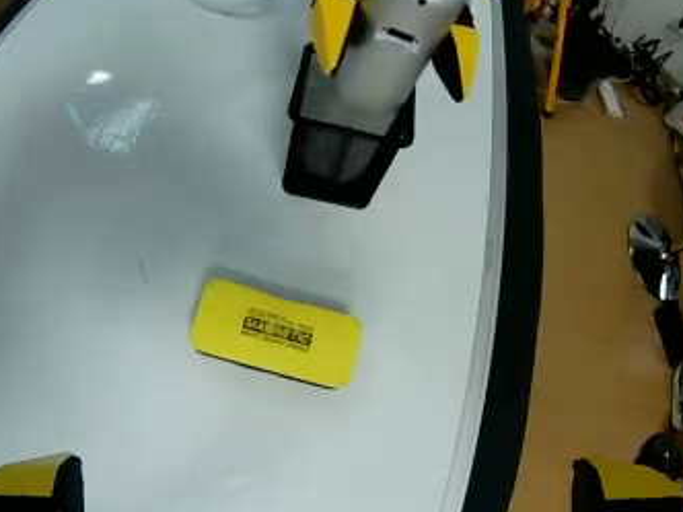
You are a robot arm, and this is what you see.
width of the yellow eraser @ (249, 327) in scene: 4.5 cm
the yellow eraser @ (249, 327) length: 10.8 cm
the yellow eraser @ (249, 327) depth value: 27.5 cm
